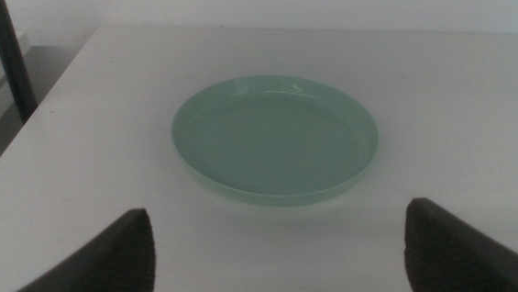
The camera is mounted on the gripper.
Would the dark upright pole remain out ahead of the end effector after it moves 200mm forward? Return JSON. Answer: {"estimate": true}
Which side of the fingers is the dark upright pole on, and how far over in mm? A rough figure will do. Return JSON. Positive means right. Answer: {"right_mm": -236}
